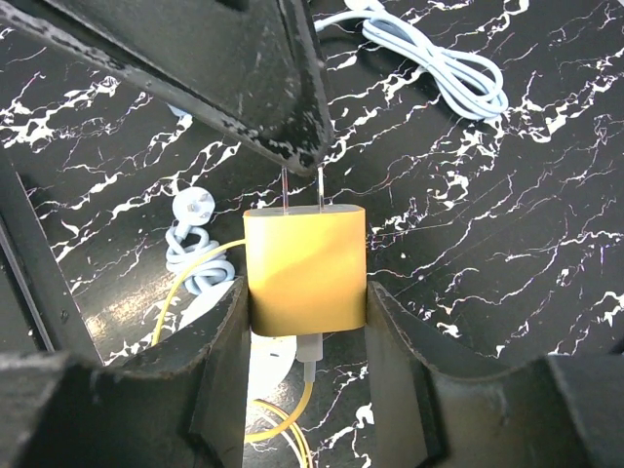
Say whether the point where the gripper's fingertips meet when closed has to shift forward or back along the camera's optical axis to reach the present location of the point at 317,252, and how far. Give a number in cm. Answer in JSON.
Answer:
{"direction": "back", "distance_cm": 2.5}

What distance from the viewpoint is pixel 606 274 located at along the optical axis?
1.234 ft

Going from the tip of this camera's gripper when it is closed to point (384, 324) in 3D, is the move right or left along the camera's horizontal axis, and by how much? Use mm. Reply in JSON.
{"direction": "right", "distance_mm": 20}

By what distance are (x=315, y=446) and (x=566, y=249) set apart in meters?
0.309

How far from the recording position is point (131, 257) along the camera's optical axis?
1.195ft

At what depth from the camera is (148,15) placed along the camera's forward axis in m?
0.071

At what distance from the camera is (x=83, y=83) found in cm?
41.0

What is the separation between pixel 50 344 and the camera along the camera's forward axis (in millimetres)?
347

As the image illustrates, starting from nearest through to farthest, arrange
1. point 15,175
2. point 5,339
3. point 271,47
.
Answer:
point 271,47 < point 5,339 < point 15,175

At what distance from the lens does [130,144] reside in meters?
0.393

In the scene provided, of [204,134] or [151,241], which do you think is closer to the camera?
[151,241]

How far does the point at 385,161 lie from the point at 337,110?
0.251ft

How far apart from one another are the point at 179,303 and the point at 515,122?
39.8 centimetres

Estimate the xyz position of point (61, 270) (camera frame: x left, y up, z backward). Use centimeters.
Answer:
(24.1, -3.1, -35.9)

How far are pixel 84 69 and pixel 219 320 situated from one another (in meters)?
0.439

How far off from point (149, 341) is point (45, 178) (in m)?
0.200

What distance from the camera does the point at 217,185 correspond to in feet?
1.264

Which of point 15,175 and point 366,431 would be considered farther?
point 15,175

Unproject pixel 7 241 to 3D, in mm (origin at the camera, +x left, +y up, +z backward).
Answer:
(301, -3, -368)

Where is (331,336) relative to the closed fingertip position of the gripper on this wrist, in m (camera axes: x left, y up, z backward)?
(-0.017, -0.072, -0.203)

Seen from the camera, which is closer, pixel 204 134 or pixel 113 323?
pixel 113 323

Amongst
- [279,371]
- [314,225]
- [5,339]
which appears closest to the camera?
[314,225]

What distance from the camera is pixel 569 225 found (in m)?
0.388

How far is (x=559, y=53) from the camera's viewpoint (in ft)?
1.448

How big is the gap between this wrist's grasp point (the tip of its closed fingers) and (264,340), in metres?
0.188

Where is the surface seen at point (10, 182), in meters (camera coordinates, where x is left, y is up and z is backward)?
(0.308, 0.056, -0.380)

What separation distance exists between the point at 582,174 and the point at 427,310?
0.751 feet
